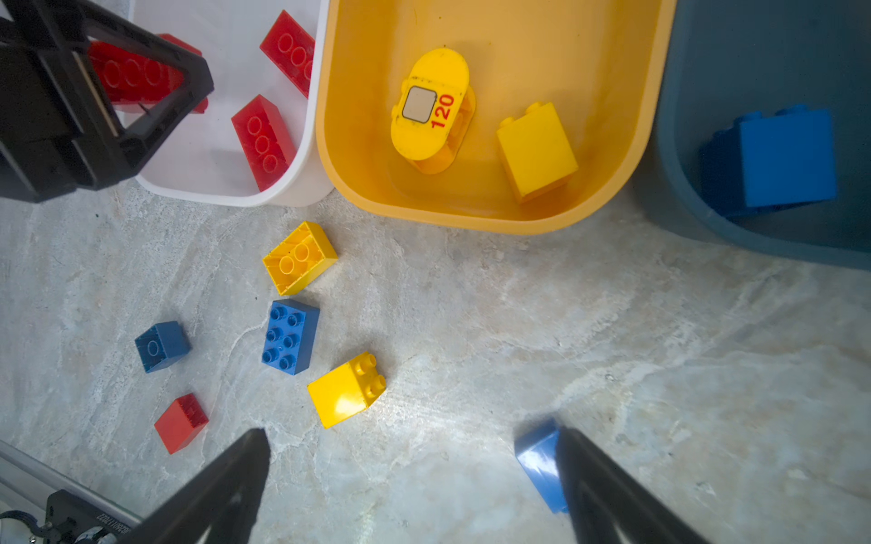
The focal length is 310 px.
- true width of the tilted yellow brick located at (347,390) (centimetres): 3.2
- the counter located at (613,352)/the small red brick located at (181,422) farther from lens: small red brick
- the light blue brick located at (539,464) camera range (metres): 0.188
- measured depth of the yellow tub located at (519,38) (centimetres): 20.1
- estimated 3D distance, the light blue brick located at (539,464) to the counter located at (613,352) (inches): 3.1
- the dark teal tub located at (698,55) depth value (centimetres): 17.3
